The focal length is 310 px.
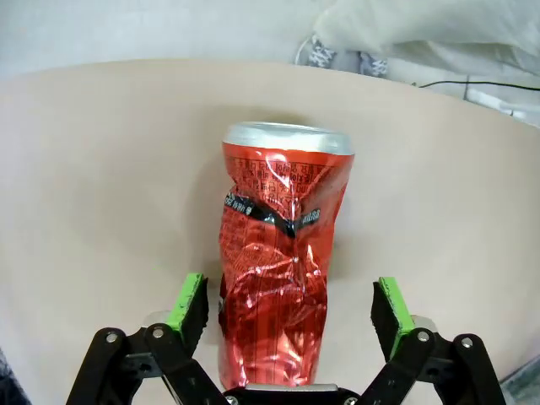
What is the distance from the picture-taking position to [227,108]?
0.137 meters

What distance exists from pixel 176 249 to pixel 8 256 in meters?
0.111

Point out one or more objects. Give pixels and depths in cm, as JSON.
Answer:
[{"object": "crumpled red metal drink can", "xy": [286, 211], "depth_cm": 10.3}]

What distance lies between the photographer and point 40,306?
0.145 meters

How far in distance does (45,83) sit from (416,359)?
0.197 m

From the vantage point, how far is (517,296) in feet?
0.731

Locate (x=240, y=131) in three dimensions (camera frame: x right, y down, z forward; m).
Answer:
(-0.010, -0.026, 0.103)

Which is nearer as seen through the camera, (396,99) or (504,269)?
(396,99)

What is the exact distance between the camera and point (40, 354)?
0.502ft

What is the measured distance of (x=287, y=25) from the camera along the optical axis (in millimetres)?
825

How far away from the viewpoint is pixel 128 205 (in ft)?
0.460

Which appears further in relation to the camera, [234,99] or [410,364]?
[234,99]

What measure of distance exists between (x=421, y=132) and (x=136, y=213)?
0.159 metres

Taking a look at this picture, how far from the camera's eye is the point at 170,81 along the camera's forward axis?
12.9 cm

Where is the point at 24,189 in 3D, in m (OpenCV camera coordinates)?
(-0.131, -0.009, 0.127)

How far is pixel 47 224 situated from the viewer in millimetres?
134
